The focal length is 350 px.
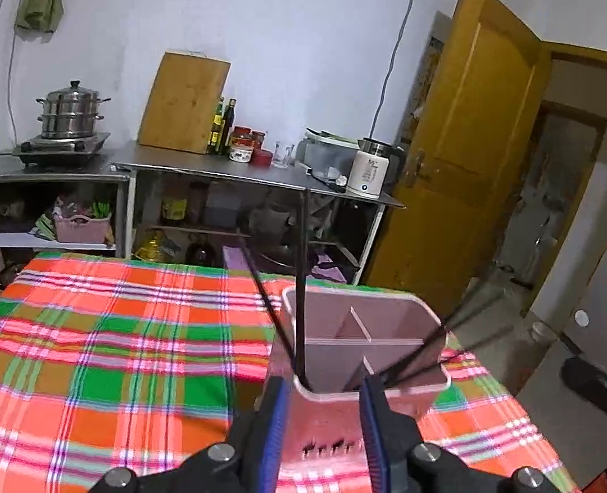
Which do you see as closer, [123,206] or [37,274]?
[37,274]

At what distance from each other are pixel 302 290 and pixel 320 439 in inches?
5.01

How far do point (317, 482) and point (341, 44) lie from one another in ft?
5.831

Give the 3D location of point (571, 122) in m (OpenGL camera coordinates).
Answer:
(2.599, 1.359, -2.510)

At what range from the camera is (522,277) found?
136.66 inches

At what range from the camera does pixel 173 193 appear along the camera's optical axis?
1459mm

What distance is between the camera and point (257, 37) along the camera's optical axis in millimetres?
1397

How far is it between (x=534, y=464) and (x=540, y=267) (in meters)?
3.920

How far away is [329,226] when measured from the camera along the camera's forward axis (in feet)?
5.927

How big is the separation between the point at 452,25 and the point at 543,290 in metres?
2.399

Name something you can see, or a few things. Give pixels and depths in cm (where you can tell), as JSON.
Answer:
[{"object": "yellow door", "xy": [467, 136], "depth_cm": 155.5}, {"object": "steel counter", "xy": [236, 170], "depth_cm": 131.3}, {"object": "plaid tablecloth", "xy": [101, 388], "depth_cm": 28.2}, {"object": "pink divided utensil holder", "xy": [372, 327]}]

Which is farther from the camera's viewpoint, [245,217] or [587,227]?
[587,227]

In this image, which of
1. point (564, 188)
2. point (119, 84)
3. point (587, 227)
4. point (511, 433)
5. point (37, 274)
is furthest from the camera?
point (564, 188)

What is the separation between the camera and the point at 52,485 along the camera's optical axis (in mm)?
171

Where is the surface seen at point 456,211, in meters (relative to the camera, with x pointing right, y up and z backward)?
(0.822, 0.208, -1.743)

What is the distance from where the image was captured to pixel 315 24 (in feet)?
4.728

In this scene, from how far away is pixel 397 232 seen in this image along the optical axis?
1656 mm

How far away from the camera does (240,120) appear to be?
154.7 cm
